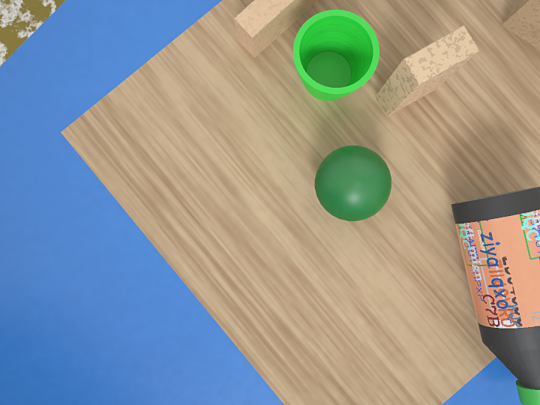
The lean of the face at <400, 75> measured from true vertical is 0 deg.
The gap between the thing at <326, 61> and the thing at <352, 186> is 1.4 in.
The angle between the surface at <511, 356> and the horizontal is 60 deg.
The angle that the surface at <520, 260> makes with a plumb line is 76 deg.
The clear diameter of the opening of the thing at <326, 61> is 2.1 in.
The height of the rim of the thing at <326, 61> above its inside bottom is 1.8 in.
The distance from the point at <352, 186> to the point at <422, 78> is 3.3 in.
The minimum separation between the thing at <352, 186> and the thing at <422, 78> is 1.5 in.
